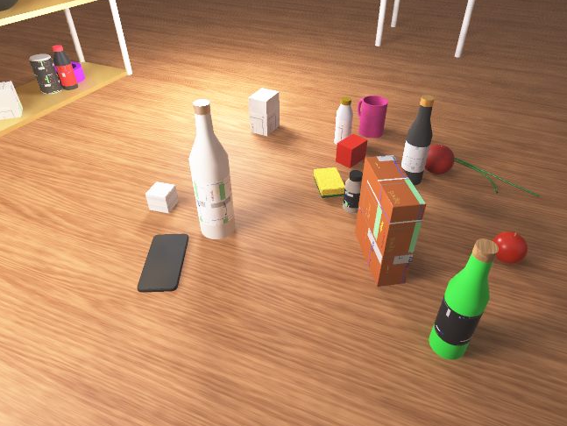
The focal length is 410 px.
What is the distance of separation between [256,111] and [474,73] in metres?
1.048

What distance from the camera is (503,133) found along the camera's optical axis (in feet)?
4.149

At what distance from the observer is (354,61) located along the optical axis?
5.821ft

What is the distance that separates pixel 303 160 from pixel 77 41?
45.54 inches

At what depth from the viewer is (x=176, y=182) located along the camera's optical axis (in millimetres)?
1064

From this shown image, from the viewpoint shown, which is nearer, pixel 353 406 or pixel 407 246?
pixel 353 406

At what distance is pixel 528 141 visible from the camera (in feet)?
4.020

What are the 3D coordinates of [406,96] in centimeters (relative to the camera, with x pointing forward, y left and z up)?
(148.4, -45.9, 43.4)

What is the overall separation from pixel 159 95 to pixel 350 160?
2.621ft

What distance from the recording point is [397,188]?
2.301 ft

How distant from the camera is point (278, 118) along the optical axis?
4.210 ft

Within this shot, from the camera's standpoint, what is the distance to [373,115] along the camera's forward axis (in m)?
1.193

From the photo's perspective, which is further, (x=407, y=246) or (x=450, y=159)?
(x=450, y=159)

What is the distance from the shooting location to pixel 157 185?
970 millimetres

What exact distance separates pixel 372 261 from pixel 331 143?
1.706ft

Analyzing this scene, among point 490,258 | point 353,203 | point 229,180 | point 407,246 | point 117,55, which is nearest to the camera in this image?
point 490,258

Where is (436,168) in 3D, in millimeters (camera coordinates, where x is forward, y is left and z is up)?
(1049, -404, 117)

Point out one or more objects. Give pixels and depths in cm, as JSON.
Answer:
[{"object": "phone", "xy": [163, 263], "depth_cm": 83.4}, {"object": "bottle", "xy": [352, 191], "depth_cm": 92.4}, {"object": "box", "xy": [264, 111], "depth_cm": 120.2}]
